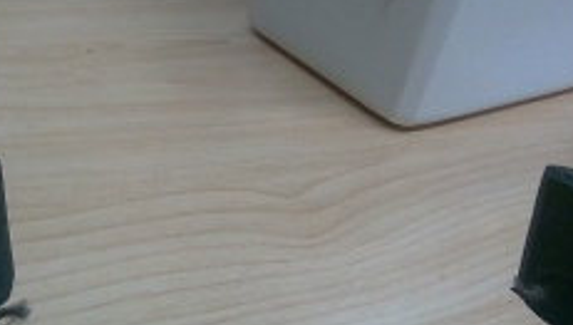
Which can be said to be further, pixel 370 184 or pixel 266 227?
pixel 370 184

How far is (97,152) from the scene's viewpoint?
0.756 ft

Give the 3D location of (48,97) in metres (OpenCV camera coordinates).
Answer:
(-0.120, -0.033, 0.259)

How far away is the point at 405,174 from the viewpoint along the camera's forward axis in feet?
0.871

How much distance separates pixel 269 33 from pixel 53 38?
137mm

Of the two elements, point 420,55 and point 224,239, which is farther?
point 420,55

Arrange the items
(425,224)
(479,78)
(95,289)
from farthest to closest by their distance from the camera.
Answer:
(479,78) → (425,224) → (95,289)

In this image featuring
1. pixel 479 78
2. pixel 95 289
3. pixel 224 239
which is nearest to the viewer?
pixel 95 289

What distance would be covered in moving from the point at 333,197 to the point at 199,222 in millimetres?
63

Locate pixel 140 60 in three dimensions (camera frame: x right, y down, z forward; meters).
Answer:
(-0.087, -0.061, 0.313)

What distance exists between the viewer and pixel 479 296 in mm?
207

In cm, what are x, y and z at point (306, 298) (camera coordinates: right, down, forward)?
(0.6, 4.7, 18.7)

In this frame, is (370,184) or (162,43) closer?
(370,184)

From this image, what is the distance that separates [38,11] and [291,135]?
203mm

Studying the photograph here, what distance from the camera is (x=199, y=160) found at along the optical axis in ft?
0.792

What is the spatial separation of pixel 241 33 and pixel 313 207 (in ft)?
0.613

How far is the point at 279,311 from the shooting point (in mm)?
180

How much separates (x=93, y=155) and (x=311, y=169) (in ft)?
0.326

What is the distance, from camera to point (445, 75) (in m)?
0.282

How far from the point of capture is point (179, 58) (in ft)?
1.066

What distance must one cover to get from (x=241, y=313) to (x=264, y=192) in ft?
0.221

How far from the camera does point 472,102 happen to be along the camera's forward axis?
31.5 centimetres

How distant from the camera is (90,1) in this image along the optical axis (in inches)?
14.78
